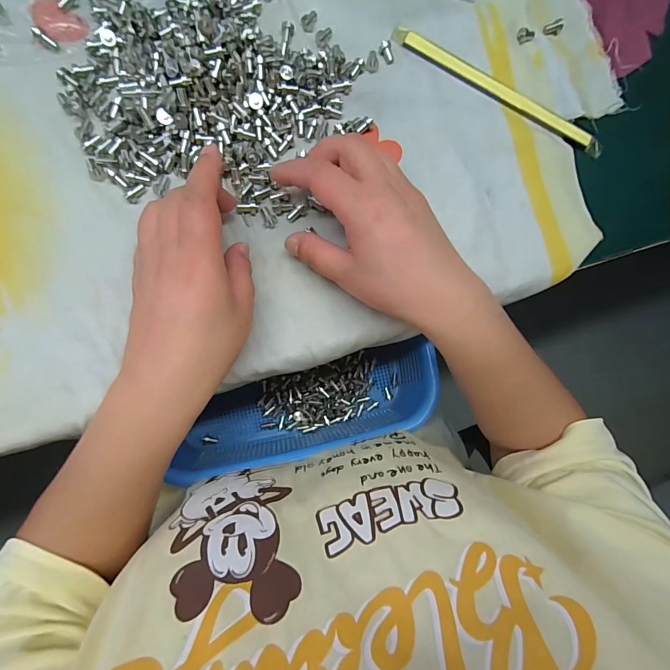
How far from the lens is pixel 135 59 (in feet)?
0.877

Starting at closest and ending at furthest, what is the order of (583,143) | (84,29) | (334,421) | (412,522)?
(412,522) < (84,29) < (583,143) < (334,421)

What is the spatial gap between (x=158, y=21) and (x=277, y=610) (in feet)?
1.268

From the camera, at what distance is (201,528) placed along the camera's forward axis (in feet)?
0.730

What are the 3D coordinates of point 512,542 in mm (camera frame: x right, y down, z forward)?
(100, 117, 211)

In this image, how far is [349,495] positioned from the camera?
0.785 feet

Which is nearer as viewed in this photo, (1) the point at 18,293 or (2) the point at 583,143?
(1) the point at 18,293

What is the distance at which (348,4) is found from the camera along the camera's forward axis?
0.988ft

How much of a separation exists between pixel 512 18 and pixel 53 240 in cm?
40.6

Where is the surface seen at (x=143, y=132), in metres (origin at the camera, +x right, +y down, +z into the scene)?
(-0.135, -0.143, 0.263)

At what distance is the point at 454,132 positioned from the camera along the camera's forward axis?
0.299 m

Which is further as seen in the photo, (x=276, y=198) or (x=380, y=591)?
(x=276, y=198)

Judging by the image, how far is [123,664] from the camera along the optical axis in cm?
16.6

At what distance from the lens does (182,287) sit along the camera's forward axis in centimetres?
19.7

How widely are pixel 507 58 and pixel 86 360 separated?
0.407m

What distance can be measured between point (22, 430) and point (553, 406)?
0.376 metres

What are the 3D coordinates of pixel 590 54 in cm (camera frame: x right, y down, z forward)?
(22.5, -24.7, 32.9)

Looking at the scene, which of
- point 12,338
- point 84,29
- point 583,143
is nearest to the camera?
point 12,338

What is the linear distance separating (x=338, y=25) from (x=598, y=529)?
0.398 metres

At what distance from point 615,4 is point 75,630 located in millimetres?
605

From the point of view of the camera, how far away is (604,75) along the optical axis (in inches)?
12.90

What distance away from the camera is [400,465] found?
0.853 feet

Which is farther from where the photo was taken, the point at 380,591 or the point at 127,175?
the point at 127,175
